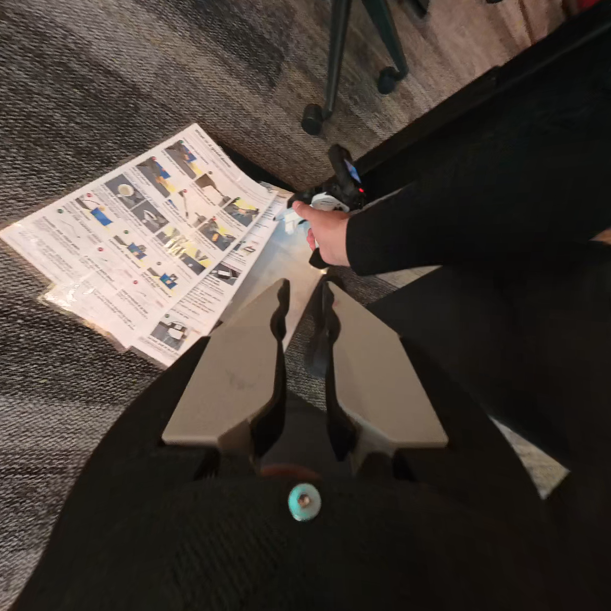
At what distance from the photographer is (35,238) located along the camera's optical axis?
0.495 m

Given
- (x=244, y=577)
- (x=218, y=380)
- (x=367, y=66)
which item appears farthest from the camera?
(x=367, y=66)

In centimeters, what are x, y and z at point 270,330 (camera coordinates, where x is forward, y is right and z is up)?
(9.8, -1.3, -0.9)

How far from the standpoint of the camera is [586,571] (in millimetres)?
184

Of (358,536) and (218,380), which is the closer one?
(358,536)

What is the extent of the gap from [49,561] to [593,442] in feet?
1.085

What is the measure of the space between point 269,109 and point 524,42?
6.503 ft

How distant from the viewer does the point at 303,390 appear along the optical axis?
775mm

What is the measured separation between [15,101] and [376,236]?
2.177 feet

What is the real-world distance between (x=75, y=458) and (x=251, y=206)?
61.1 centimetres

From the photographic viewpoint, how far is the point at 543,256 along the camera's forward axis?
0.962 feet

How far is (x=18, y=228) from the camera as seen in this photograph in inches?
19.02

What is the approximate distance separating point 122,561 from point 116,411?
638 mm

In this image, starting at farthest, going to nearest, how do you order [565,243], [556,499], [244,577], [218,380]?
1. [565,243]
2. [556,499]
3. [218,380]
4. [244,577]

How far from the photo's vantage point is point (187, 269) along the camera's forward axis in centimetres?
59.5

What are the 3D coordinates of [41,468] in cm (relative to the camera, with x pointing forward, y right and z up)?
(48.8, -46.8, -28.9)

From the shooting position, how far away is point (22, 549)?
1.547 feet

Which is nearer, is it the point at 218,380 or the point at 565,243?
the point at 218,380

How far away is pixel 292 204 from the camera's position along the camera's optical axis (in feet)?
1.699

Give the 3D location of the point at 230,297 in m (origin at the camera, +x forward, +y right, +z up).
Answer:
(0.593, -0.161, 0.017)

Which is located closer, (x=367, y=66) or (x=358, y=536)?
(x=358, y=536)

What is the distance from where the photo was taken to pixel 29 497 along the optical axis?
1.571ft

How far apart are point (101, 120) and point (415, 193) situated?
24.55 inches
